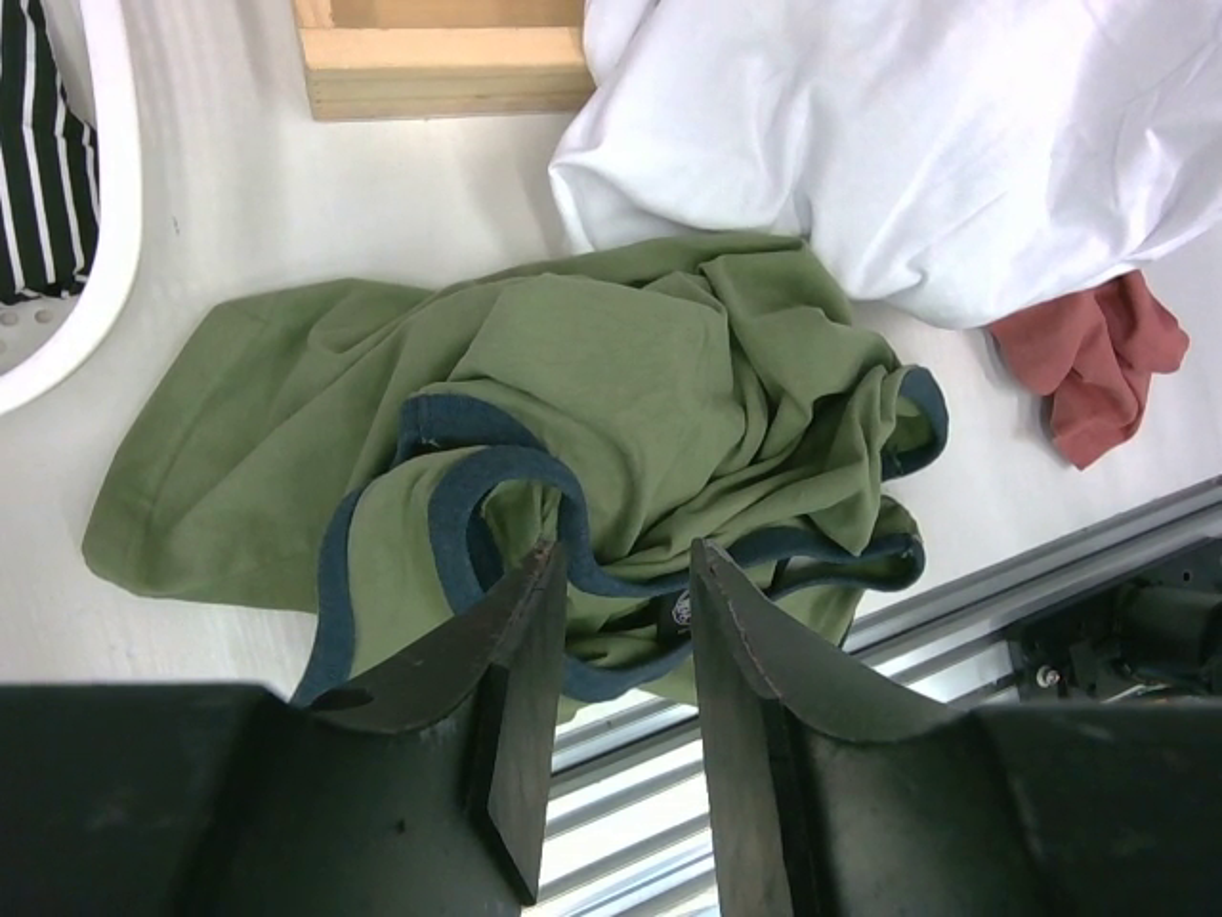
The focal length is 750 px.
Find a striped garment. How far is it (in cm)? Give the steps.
Position in the image: (48, 148)
Edge pixels: (48, 41), (48, 295)
Size in pixels = 295 - 41 = 254 px
Actual size ≈ 9.5 cm
Depth = focal length × actual size / size in pixels = 750 × 9.5 / 254 = 28.1 cm
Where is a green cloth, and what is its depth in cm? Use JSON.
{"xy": [697, 373], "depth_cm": 31.3}
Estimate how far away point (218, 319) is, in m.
0.313
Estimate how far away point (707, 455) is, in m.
0.330
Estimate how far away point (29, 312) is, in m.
0.291
